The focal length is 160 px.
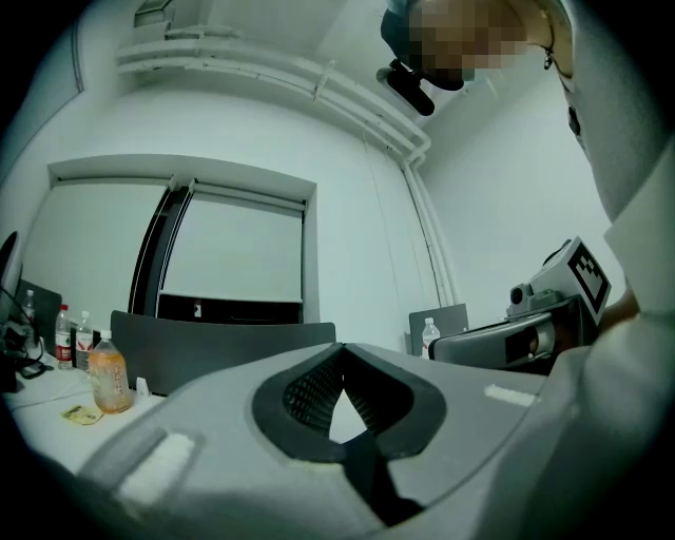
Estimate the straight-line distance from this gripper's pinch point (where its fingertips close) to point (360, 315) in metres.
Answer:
0.67

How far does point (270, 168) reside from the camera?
74.4 centimetres

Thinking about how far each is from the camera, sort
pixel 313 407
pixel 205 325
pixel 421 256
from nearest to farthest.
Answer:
pixel 313 407 → pixel 205 325 → pixel 421 256

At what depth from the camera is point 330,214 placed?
849mm

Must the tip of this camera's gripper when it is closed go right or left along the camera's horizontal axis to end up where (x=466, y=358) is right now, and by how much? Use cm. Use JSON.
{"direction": "right", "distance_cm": 8.8}

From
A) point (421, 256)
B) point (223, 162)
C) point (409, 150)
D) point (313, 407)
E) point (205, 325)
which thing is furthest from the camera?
point (409, 150)

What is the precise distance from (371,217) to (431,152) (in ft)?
5.17

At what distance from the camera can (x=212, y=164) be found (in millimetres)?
608

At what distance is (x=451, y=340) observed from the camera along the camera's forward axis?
0.10 metres

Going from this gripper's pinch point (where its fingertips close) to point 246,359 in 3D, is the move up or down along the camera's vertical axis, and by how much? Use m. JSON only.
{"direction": "down", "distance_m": 0.226}

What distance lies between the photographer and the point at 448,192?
142.0 cm

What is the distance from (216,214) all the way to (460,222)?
194.2cm

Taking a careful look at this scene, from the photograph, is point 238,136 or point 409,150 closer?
point 238,136

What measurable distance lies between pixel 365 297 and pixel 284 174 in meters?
0.80

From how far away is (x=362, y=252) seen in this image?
88.8cm

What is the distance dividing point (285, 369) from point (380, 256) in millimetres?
940

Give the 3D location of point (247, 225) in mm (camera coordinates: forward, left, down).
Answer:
(788, 503, -230)

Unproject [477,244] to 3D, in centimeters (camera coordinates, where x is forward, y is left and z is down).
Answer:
(116.4, -124.0, -20.7)

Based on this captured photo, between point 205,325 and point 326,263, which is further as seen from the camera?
point 326,263

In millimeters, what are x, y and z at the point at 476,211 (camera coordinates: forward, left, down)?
(1177, -1280, -522)

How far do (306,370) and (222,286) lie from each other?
2.579 ft

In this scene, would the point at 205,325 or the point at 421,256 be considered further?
the point at 421,256

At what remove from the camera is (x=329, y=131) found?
118.6 cm

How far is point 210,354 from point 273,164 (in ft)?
3.06

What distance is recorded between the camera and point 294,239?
2.981 ft

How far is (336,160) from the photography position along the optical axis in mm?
1064

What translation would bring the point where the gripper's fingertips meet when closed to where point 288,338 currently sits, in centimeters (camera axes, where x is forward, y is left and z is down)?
(37.4, 17.5, 18.0)
